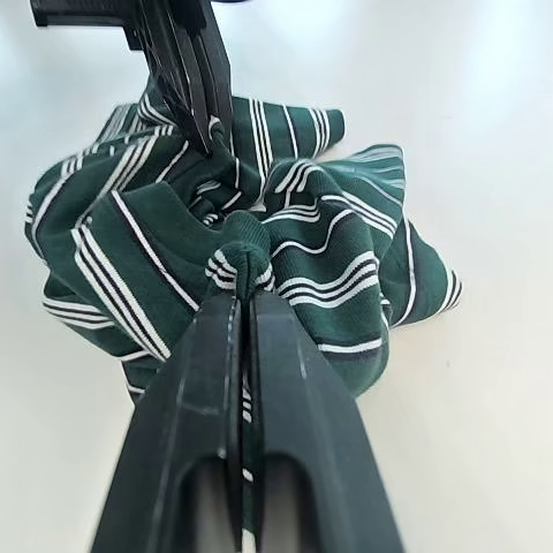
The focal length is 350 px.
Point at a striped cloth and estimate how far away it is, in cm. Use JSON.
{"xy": [145, 227], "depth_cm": 12.7}
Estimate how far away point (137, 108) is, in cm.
19.1
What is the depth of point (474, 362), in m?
0.144
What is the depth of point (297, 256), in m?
0.124
